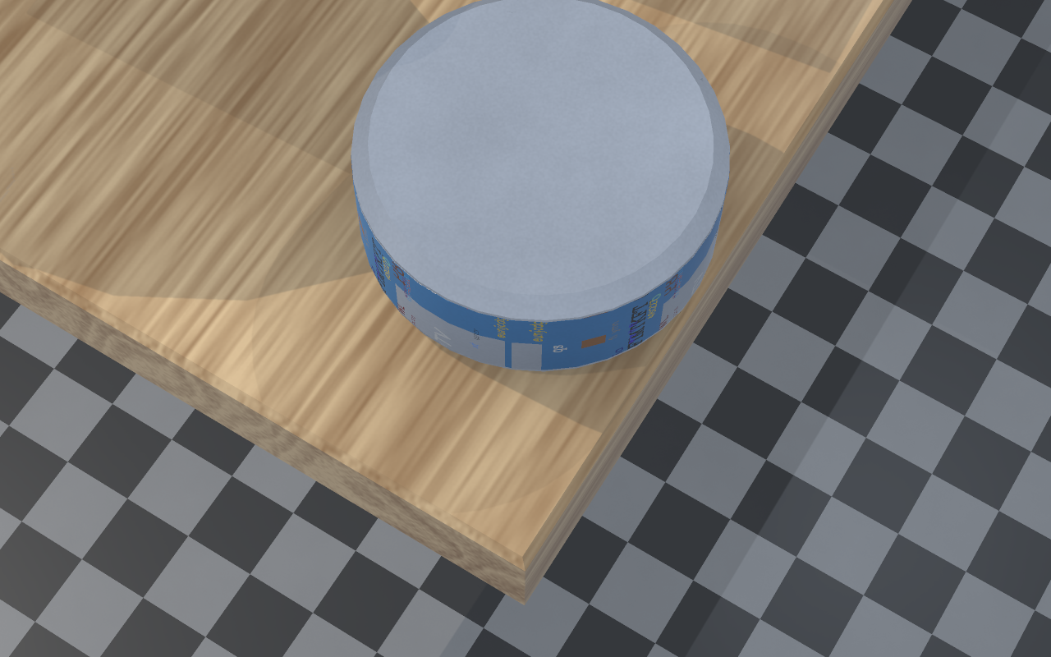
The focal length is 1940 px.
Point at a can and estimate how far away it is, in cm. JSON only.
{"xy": [539, 181], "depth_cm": 42.7}
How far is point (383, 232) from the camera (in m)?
0.424
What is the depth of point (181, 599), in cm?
115.3
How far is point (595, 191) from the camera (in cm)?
42.6
